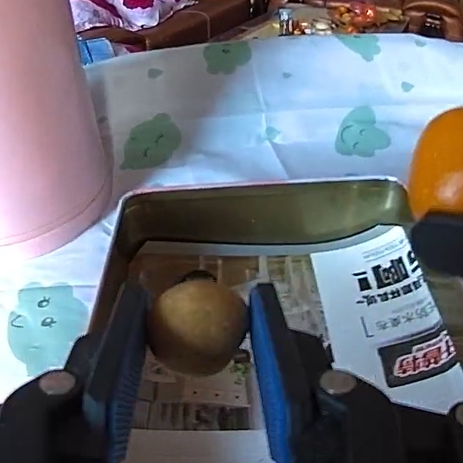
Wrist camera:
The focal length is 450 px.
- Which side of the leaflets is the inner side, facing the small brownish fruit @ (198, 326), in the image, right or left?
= left
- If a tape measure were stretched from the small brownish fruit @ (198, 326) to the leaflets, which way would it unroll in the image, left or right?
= right
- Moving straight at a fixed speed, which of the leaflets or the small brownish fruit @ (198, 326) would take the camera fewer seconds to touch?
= the small brownish fruit
